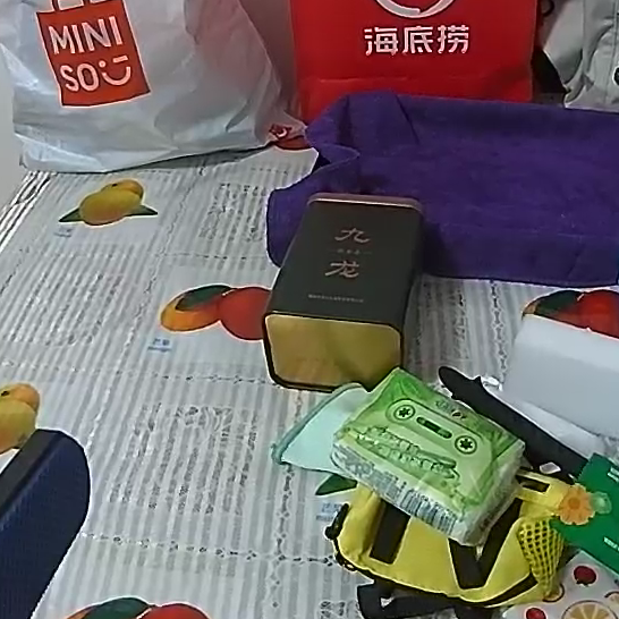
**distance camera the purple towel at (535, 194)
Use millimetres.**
Approx. 578 mm.

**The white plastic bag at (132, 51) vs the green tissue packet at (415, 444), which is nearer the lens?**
The green tissue packet.

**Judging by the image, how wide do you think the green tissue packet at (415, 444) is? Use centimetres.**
Approx. 5.5 cm.

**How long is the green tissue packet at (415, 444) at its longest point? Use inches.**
Approx. 3.2 in.

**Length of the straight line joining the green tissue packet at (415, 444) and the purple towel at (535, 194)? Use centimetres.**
Approx. 33.0 cm.

